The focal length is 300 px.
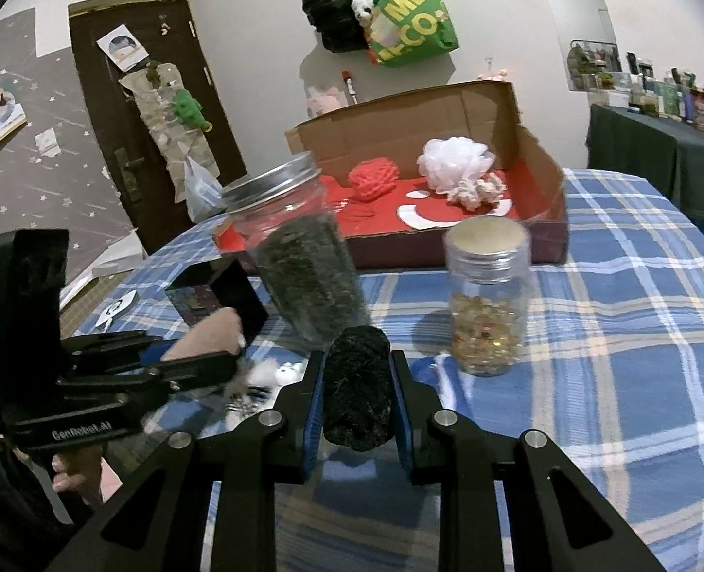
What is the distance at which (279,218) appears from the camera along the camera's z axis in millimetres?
144

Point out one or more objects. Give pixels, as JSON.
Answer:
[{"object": "plaid desk", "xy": [648, 363]}]

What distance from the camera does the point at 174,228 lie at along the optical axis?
1.248 meters

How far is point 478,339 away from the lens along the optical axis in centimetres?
14.0

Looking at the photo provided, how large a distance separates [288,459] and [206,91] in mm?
1869

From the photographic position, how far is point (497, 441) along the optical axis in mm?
67

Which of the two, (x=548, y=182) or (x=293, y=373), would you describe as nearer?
(x=293, y=373)

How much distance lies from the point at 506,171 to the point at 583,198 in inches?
5.41

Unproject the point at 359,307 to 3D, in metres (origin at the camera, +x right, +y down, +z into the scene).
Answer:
(0.005, 0.014, 0.193)

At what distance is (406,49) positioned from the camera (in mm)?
834

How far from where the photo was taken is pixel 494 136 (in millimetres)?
362

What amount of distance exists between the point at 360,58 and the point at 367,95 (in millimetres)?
187

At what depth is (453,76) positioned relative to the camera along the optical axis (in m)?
0.965

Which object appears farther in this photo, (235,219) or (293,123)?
(293,123)

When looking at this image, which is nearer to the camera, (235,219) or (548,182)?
(235,219)

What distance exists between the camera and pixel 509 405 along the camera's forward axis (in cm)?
13.0

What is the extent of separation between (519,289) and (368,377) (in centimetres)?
8.0

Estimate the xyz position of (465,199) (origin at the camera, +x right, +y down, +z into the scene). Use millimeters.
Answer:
(124, -95, 303)
